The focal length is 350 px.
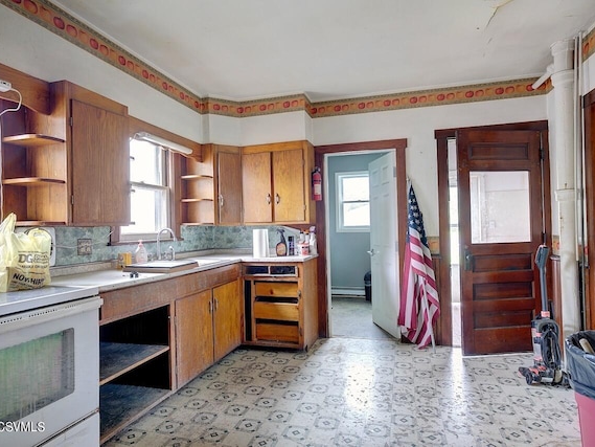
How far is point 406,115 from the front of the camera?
3814mm

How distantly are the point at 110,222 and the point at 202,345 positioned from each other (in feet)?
3.98

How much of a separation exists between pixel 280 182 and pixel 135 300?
2058 mm

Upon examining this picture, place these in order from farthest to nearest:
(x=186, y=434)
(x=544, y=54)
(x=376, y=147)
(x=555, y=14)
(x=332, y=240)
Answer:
1. (x=332, y=240)
2. (x=376, y=147)
3. (x=544, y=54)
4. (x=555, y=14)
5. (x=186, y=434)

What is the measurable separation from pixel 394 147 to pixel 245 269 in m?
2.05

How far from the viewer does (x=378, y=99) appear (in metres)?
3.88

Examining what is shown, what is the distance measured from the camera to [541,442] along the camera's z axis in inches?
79.8

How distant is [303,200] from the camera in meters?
3.75

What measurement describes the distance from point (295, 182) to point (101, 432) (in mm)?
2647

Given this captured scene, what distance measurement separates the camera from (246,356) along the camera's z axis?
338 cm

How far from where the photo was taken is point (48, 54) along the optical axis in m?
2.15

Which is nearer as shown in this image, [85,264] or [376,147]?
[85,264]

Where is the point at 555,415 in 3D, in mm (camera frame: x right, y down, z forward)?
(1656, 1229, 2320)

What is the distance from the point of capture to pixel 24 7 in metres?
2.01

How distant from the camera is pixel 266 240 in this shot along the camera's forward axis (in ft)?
12.2

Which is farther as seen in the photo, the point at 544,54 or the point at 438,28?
the point at 544,54

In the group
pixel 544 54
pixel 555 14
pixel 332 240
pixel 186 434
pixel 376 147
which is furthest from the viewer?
pixel 332 240

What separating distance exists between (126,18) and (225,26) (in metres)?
0.66

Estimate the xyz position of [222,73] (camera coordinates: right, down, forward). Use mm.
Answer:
(-705, -1397, 3298)

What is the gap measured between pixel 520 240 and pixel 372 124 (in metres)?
1.87

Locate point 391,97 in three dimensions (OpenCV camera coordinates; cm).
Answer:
(101, -135, 384)

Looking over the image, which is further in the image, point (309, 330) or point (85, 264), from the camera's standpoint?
point (309, 330)

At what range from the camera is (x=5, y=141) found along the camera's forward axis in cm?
201
